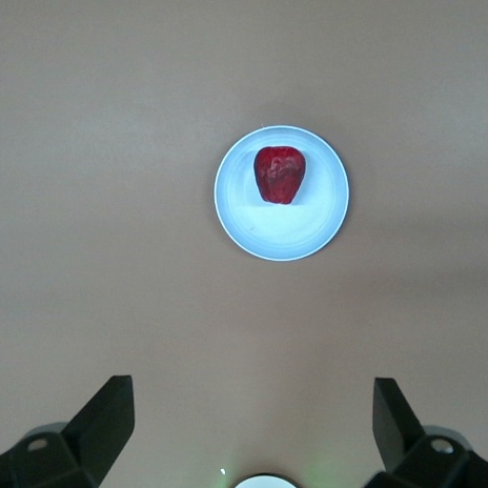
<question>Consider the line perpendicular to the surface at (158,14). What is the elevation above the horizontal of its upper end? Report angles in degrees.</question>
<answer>around 90°</answer>
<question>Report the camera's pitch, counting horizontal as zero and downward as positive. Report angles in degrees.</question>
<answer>around 78°</answer>
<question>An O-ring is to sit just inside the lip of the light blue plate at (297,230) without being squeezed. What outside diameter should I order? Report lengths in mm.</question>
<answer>around 184 mm</answer>
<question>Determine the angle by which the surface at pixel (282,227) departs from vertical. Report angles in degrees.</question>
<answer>around 88°</answer>
